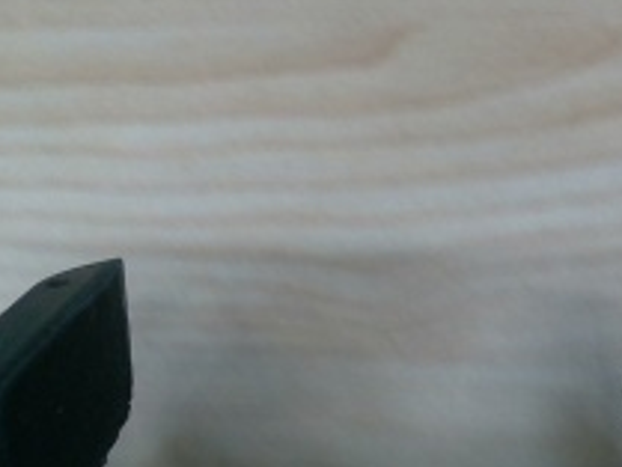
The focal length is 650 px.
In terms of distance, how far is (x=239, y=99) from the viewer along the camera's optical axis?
14.9 centimetres

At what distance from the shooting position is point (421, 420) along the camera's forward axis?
0.109 meters

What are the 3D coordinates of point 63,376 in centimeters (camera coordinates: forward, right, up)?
(7.5, -2.9, -1.7)

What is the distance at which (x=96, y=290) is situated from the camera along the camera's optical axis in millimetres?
85

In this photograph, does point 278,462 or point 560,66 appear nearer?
point 278,462

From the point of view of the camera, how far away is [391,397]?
111mm

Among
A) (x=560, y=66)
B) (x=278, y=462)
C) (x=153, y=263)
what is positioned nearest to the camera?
(x=278, y=462)

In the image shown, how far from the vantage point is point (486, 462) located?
0.105m

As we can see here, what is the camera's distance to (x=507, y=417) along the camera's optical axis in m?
0.109

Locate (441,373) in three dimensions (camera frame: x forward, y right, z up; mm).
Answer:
(113, 23, -25)

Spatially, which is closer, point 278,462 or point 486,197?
point 278,462

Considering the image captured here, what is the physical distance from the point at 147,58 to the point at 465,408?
4.26 inches

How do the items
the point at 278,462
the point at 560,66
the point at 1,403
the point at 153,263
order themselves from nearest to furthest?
1. the point at 1,403
2. the point at 278,462
3. the point at 153,263
4. the point at 560,66

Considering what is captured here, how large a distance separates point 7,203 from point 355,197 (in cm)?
7.3

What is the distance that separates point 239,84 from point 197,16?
0.027 m

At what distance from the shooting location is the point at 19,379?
6.6cm

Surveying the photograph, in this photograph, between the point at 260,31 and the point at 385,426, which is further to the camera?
the point at 260,31

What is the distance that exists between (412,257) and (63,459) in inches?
2.91

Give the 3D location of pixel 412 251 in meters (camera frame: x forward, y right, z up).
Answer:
(0.126, 0.020, -0.004)

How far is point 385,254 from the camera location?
126mm

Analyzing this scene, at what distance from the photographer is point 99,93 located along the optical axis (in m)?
0.152

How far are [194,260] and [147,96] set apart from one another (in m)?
0.046

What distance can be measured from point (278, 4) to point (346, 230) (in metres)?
0.069
